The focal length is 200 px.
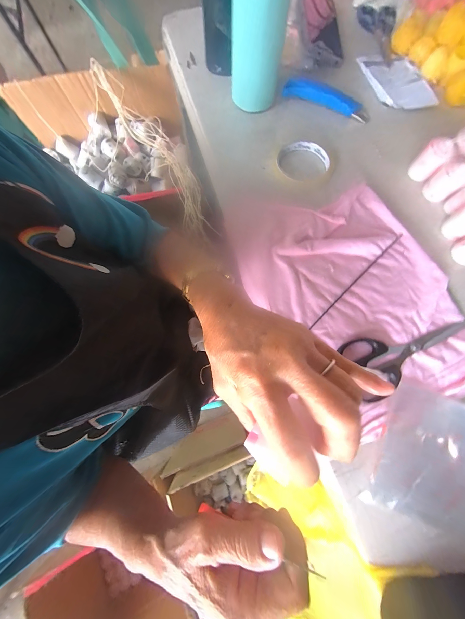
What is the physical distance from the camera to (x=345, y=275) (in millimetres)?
260

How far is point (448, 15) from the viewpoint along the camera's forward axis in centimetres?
31.2

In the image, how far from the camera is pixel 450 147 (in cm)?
25.9

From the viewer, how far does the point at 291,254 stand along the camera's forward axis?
26.6cm

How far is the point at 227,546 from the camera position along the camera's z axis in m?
0.14

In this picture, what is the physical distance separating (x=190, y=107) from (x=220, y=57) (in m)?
0.09

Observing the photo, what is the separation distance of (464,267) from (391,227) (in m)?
0.11

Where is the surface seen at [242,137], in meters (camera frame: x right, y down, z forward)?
(0.017, -0.292, 0.338)

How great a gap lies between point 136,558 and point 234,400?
0.16 meters

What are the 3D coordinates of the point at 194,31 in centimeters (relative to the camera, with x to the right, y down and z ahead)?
(-7.1, -52.5, 37.6)

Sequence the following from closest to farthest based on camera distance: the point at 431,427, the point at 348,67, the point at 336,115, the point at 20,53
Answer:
1. the point at 431,427
2. the point at 336,115
3. the point at 348,67
4. the point at 20,53

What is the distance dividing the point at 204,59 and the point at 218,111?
11.2cm

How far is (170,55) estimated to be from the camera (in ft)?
1.33

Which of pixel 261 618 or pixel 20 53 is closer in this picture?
pixel 261 618

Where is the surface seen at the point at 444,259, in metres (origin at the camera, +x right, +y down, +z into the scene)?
(0.297, -0.069, 0.280)

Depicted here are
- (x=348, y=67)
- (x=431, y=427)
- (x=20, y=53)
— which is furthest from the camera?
(x=20, y=53)

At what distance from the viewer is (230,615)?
0.12 meters

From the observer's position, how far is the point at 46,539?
7.29 inches

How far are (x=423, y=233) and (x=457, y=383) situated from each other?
0.21 metres

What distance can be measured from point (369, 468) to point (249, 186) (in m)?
0.39

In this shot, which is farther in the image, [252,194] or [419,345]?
[252,194]

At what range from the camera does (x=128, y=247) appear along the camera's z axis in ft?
0.75

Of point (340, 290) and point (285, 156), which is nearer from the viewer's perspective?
point (340, 290)
